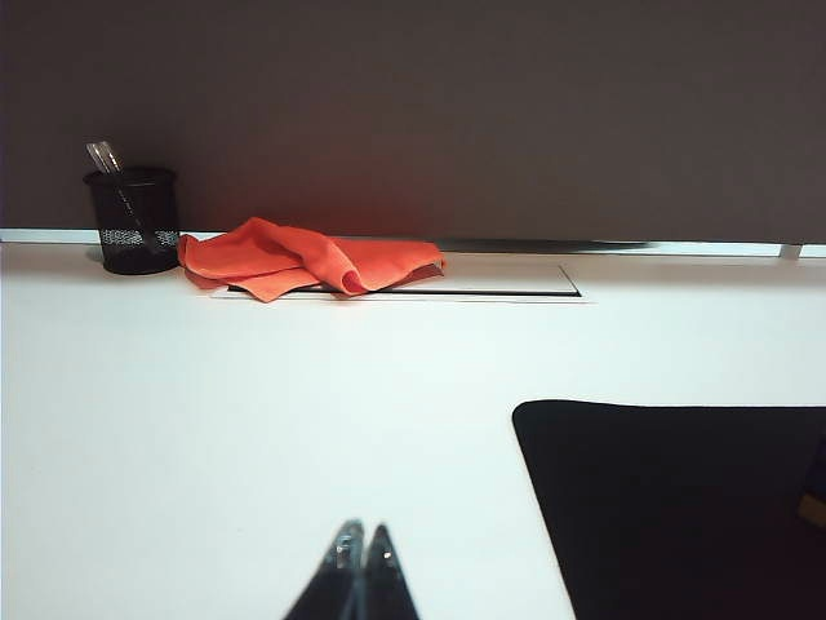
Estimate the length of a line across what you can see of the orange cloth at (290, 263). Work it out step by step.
True span ≈ 25.5 cm
Edges: (178, 247), (401, 280)
Apparent span = √((401 - 178)² + (280 - 247)²) = 225 px
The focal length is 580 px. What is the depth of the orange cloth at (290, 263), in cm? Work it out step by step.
Distance = focal length × true span / apparent span = 580 × 25.5 / 225 = 65.7 cm
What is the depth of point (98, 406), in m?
0.417
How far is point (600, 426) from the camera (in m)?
0.410
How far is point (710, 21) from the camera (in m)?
0.625
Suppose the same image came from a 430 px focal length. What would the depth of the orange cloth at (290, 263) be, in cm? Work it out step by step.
Distance = focal length × true span / apparent span = 430 × 25.5 / 225 = 48.7 cm
